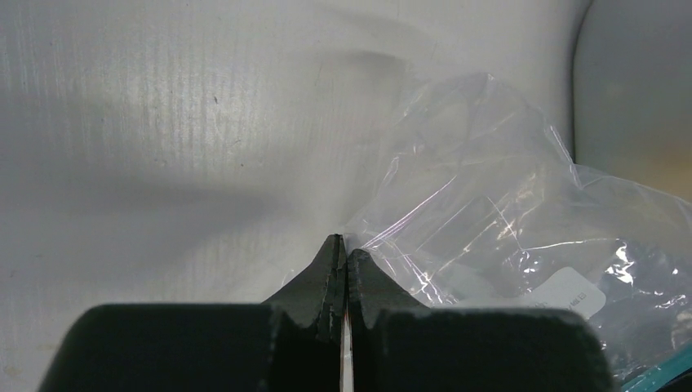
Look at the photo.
Query: How much distance separates the camera from the surface at (38, 317) in mm?
Result: approximately 117 mm
Query: Looking at this photo, what's the depth of the surface at (65, 228) in mm?
Result: approximately 115 mm
Query: Tell me the distance from the viewpoint to the surface at (492, 159). Report lengths in mm.
Result: approximately 239 mm
Query: Which one is less deep in the scene, the surface at (294, 157) or the surface at (80, 152)?
Result: the surface at (80, 152)
Query: What's the distance from my viewpoint to the surface at (259, 55) in mm?
Result: approximately 139 mm
Query: Range to the surface at (523, 245) in mm?
Result: approximately 251 mm
Query: Based on this photo, what's the distance between the surface at (492, 159) and the surface at (65, 228) in mm?
Result: approximately 230 mm
Query: Can you estimate how far the surface at (294, 157) is from the surface at (80, 152) in mm?
Result: approximately 79 mm
